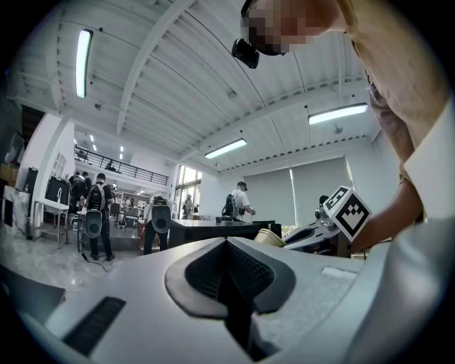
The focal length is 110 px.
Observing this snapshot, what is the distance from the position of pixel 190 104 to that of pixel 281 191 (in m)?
3.440

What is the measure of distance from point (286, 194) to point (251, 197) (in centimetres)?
121.3

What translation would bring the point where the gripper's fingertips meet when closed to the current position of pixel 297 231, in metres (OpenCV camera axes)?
(0.158, 0.063, 0.107)

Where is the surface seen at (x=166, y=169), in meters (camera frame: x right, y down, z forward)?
(-2.870, -0.683, 4.621)

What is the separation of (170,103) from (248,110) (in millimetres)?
1468

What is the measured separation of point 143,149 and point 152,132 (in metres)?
0.576

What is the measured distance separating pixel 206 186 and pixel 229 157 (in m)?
1.936

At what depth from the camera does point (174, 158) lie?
3.115 meters

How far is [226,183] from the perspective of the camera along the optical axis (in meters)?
4.342

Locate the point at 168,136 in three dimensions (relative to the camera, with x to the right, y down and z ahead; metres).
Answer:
(-1.513, -1.214, 2.423)

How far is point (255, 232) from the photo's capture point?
0.433m

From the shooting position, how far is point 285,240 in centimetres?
22.4

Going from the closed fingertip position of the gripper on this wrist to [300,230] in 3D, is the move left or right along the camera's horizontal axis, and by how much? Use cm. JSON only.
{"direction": "right", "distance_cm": 16.4}

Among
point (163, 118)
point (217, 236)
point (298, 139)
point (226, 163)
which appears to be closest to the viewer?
point (217, 236)

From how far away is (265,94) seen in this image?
4.607 feet

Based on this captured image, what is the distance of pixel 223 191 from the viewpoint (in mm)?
4348

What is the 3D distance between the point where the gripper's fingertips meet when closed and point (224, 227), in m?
0.249

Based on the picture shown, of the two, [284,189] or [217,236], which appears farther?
[284,189]

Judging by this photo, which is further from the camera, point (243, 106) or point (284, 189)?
point (284, 189)

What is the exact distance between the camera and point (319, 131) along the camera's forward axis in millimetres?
1970

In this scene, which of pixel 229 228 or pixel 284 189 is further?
pixel 284 189

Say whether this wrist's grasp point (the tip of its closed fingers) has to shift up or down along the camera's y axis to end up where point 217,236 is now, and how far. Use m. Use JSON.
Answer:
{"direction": "down", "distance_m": 0.115}

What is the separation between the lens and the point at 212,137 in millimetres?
2370

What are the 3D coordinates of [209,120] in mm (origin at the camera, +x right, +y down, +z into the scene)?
(-368, -1304, 2020)

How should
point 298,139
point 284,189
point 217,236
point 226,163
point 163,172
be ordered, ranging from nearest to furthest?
point 217,236, point 298,139, point 284,189, point 226,163, point 163,172

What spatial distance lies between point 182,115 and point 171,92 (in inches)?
20.60

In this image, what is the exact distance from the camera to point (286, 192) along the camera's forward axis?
3.218 meters
